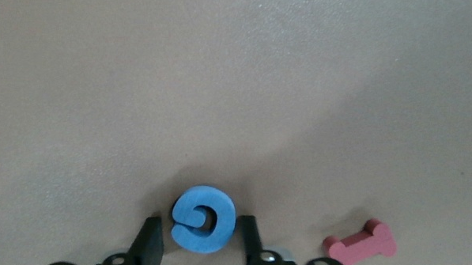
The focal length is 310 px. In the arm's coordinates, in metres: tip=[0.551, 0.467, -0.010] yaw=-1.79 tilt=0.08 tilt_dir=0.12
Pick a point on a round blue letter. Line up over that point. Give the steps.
Round blue letter: at (204, 219)
Where the gripper would land: (200, 231)
Error right in the image ~ 0.002 m
Error up in the image ~ 0.012 m
Image right, in the arm's axes = (cos(yaw), sin(yaw)) = (cos(-1.79), sin(-1.79)) = (-0.217, -0.976)
Image up, in the arm's axes = (-sin(yaw), cos(yaw)) = (0.976, -0.217)
Move = error right * image right + error up * image up = 0.002 * (-0.217, -0.976) + 0.012 * (0.976, -0.217) = (0.011, -0.005) m
Goal = tip + move = (0.551, 0.467) + (0.011, -0.005) = (0.562, 0.462) m
Distance to move = sqrt(0.011**2 + (-0.005)**2) = 0.012 m
Lined up before moving (within 0.02 m)? 0.012 < 0.02, so yes
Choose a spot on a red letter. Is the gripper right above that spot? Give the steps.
Red letter: at (361, 241)
Where the gripper would land: (200, 231)
Error right in the image ~ 0.080 m
Error up in the image ~ -0.001 m
Image right, in the arm's axes = (cos(yaw), sin(yaw)) = (cos(-1.79), sin(-1.79)) = (-0.217, -0.976)
Image up, in the arm's axes = (-sin(yaw), cos(yaw)) = (0.976, -0.217)
Move = error right * image right + error up * image up = 0.080 * (-0.217, -0.976) + (-0.001) * (0.976, -0.217) = (-0.018, -0.078) m
Goal = tip + move = (0.551, 0.467) + (-0.018, -0.078) = (0.533, 0.389) m
Distance to move = sqrt((-0.018)**2 + (-0.078)**2) = 0.080 m
Lined up (within 0.02 m)? 0.080 >= 0.02, so no
